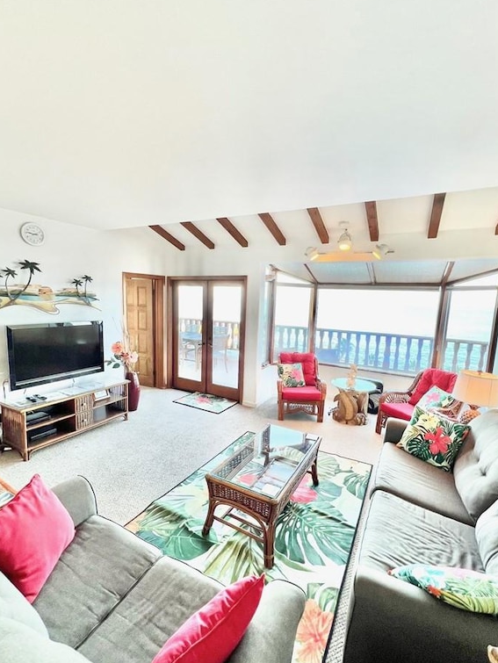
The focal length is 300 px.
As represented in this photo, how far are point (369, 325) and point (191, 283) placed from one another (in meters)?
3.45

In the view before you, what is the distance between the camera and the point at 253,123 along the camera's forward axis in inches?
66.8

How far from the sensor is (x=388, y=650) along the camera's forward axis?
3.51ft

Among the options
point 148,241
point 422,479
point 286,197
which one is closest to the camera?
point 422,479

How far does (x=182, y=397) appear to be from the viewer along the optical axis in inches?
196

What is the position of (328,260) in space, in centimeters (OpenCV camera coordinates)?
(103, -91, 397)

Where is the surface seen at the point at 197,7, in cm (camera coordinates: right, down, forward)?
(-17, -108, 106)

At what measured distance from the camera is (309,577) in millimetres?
1751

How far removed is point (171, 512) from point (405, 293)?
16.7 ft

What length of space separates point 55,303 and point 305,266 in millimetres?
3864

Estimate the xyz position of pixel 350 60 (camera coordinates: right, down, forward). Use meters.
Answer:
(0.40, -1.07, 1.24)

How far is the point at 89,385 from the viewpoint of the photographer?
3.73 m

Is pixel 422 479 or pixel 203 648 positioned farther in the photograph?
pixel 422 479

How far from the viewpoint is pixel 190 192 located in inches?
107

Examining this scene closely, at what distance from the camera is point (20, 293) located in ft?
10.8

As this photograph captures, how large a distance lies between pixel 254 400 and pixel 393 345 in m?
2.89

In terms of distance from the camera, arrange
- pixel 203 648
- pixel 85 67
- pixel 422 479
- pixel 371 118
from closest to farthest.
pixel 203 648, pixel 85 67, pixel 371 118, pixel 422 479

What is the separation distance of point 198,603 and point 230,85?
7.23ft

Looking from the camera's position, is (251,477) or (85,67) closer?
(85,67)

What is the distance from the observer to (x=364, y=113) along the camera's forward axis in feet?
5.15

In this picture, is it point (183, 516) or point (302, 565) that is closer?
point (302, 565)

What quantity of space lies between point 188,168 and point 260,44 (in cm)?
118

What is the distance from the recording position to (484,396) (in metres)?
2.47
